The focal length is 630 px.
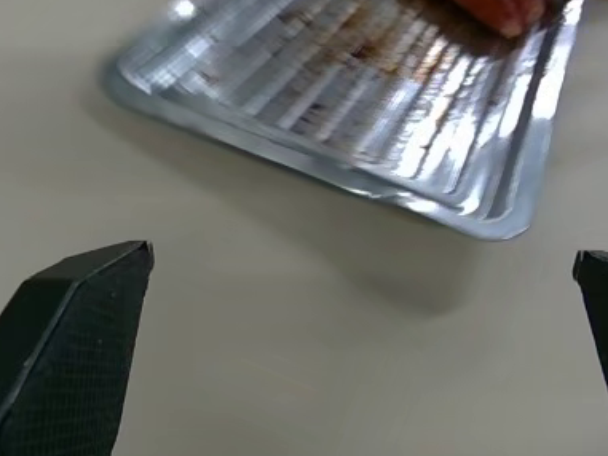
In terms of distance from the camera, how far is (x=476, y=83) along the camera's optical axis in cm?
27.4

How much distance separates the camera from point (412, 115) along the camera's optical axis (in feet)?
0.823

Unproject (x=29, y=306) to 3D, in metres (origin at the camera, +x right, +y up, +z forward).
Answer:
(-0.031, -0.009, 0.072)

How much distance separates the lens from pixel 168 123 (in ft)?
0.734

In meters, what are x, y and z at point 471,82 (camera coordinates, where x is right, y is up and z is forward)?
(0.074, 0.064, 0.274)

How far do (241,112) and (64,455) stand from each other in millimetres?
179

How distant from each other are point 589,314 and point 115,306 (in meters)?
0.071

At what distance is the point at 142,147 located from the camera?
0.704 feet

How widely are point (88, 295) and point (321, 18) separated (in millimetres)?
237

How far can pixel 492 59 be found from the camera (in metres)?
0.289

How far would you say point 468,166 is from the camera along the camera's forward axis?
234mm

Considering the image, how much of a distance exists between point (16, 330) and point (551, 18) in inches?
12.59

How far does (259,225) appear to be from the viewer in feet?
0.655

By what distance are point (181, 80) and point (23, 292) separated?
0.176m

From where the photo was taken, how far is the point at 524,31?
0.305m

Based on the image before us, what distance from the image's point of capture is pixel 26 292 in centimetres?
7.6

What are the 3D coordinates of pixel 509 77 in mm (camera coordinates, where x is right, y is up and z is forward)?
(92, 68, 279)

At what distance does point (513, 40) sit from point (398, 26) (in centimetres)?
5.8
